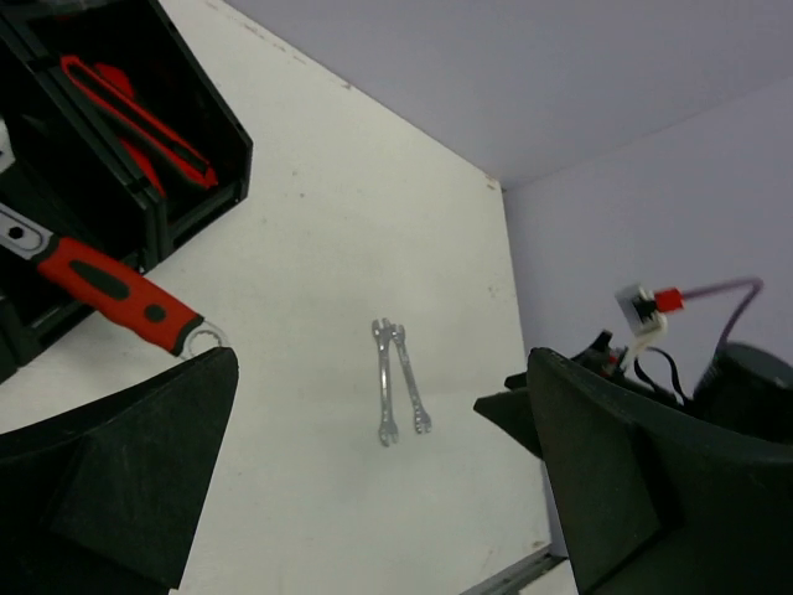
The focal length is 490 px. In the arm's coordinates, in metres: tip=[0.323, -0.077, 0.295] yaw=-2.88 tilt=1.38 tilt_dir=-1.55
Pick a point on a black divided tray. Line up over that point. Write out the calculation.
Black divided tray: pixel (76, 180)
Spot straight below the gripper: (49, 433)
Offset right in the picture ≈ -0.034 m, after correcting for the viewing angle (in raw pixels, the point is right of the landing spot)
Offset up in the picture ≈ 0.171 m
Picture right, in the arm's axes = (cos(yaw), sin(yaw)) = (cos(-2.88), sin(-2.88)) = (-0.966, -0.259)
Picture up, in the arm's axes = (-sin(yaw), cos(yaw)) = (0.259, -0.966)
Move = offset right × picture right + offset up × picture up = -0.034 × (-0.966, -0.259) + 0.171 × (0.259, -0.966) = (0.077, -0.156) m
Goal = tip + move = (0.323, -0.077) + (0.077, -0.156) = (0.400, -0.233) m
Length of the move = √(0.077² + (-0.156)²) = 0.174 m
Lined up already (within 0.02 m)? 0.174 ≥ 0.02, so no
